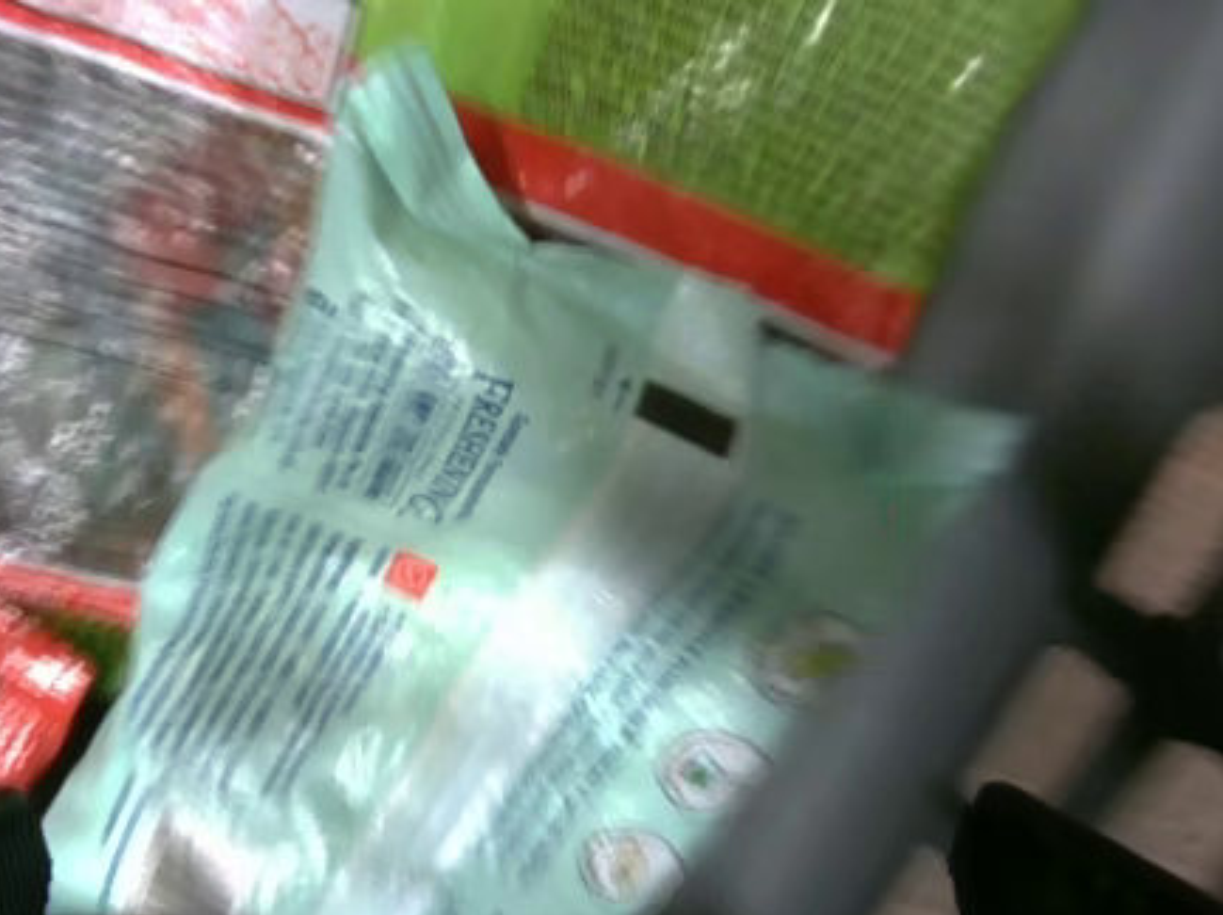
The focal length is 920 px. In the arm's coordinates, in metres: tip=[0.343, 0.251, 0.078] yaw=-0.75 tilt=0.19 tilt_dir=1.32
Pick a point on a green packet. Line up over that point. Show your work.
Green packet: at (549, 537)
Going straight down, the gripper lands at: (532, 620)
Offset right in the image ≈ 0.003 m
Offset up in the image ≈ 0.014 m
Image right, in the arm's axes = (cos(yaw), sin(yaw)) = (cos(-0.75), sin(-0.75)) = (0.732, -0.682)
Image up, in the arm's axes = (-sin(yaw), cos(yaw)) = (0.682, 0.732)
Move = offset right × image right + offset up × image up = 0.003 × (0.732, -0.682) + 0.014 × (0.682, 0.732) = (0.012, 0.008) m
New position = tip + move = (0.343, 0.251) + (0.012, 0.008) = (0.355, 0.259) m
Length of the move = √(0.012² + 0.008²) = 0.014 m
Lined up to begin with (within 0.02 m)? 0.014 < 0.02, so yes
